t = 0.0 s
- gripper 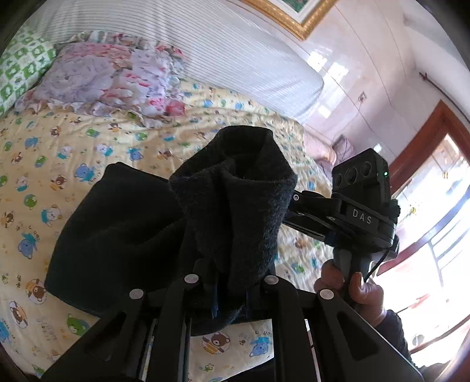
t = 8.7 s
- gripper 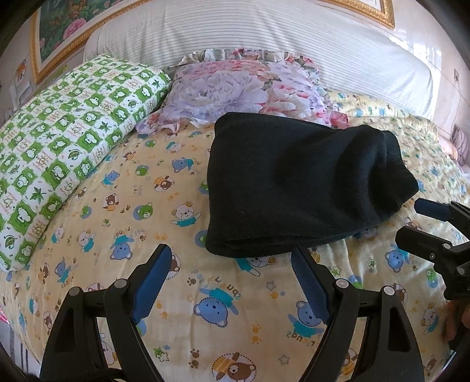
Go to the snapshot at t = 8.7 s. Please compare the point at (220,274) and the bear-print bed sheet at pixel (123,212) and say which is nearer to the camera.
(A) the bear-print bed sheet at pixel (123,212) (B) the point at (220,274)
B
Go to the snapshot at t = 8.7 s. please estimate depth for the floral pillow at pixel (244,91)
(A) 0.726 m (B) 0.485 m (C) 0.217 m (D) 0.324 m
D
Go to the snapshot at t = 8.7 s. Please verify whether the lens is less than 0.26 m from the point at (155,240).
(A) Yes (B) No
A
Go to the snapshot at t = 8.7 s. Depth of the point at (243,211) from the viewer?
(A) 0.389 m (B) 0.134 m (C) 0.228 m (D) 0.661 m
B
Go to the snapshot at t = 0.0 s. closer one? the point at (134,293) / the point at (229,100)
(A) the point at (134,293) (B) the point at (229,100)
A
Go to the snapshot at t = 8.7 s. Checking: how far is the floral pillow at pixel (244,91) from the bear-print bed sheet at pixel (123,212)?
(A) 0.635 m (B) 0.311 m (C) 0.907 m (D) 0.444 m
B
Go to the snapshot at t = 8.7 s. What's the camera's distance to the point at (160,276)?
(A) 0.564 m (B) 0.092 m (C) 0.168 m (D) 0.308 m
B
